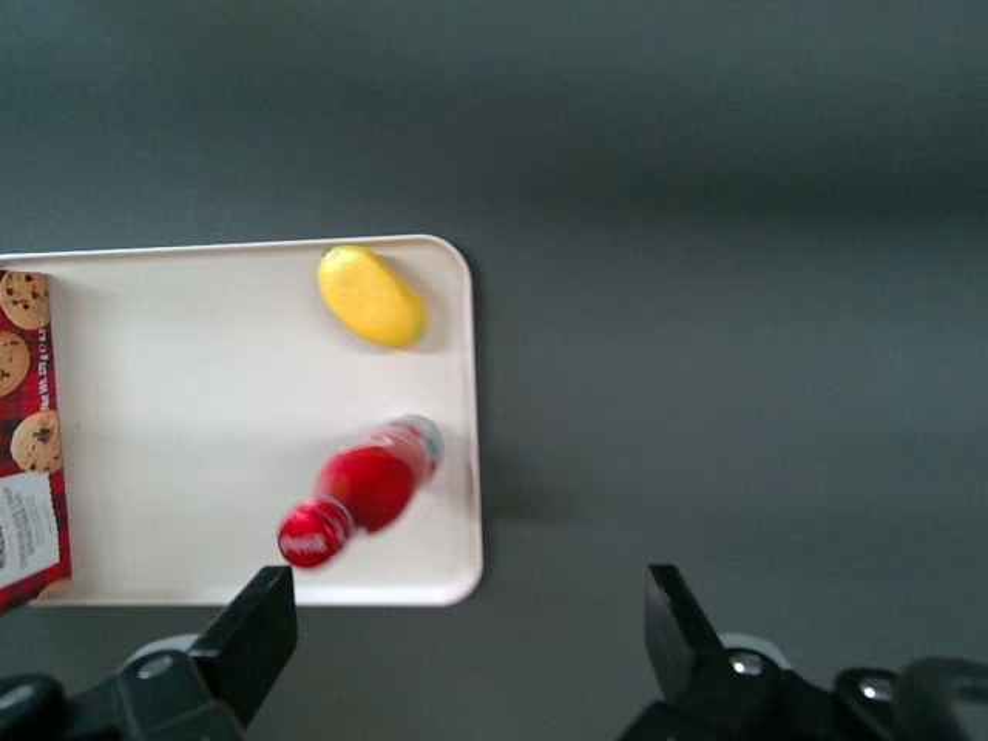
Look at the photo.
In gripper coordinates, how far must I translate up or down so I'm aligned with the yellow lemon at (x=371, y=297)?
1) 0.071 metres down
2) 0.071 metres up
2
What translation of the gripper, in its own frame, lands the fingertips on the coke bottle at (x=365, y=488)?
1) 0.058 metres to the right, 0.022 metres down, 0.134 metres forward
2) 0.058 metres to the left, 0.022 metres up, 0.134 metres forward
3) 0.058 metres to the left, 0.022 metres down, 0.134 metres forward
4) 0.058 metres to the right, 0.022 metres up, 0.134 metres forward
3
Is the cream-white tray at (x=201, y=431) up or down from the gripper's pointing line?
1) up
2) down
2
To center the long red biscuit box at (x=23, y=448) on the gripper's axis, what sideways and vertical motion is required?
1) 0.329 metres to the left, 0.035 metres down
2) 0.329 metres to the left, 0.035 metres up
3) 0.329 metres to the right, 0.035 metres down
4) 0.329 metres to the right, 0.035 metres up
1
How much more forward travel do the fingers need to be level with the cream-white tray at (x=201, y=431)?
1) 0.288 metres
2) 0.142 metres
1
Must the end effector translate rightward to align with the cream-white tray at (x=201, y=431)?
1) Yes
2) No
2
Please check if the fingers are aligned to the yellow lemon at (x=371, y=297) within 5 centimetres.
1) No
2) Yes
1
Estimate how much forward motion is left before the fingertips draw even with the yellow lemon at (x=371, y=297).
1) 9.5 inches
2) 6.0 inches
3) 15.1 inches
1
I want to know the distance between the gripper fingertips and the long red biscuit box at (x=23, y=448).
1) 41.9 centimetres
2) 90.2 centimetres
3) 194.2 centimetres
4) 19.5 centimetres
1
